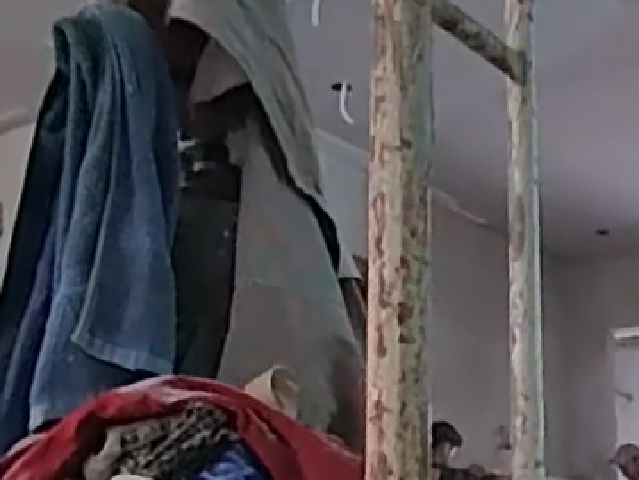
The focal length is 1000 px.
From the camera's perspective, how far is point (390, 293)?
66.6 cm

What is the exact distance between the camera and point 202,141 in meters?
1.083

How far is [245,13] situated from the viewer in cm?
108.6

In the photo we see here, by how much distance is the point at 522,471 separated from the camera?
79.1 centimetres

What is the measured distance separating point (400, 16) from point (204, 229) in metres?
0.333

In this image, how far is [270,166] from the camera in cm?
103.5

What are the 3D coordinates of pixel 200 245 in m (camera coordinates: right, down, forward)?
(-0.111, 0.006, 0.960)

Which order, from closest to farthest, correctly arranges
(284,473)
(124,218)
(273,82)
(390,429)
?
(390,429)
(284,473)
(124,218)
(273,82)

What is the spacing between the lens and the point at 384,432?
64.0 cm

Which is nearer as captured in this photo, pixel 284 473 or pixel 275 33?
pixel 284 473

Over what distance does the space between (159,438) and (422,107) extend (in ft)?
1.023

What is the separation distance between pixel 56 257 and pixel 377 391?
40.9 cm

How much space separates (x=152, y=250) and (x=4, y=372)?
180 millimetres

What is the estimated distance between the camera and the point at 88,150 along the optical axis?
96.1cm

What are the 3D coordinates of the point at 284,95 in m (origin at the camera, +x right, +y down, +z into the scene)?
(-0.036, -0.151, 1.075)

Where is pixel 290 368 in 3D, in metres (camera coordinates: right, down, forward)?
(-0.027, 0.117, 0.914)

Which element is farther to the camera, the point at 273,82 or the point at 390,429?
the point at 273,82

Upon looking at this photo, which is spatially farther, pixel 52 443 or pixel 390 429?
pixel 52 443

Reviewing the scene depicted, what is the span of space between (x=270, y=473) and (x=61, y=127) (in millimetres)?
419

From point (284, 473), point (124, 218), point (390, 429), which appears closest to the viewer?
point (390, 429)

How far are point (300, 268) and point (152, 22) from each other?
1.073ft

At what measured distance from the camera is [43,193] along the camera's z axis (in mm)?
971

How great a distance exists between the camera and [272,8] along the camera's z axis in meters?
1.111
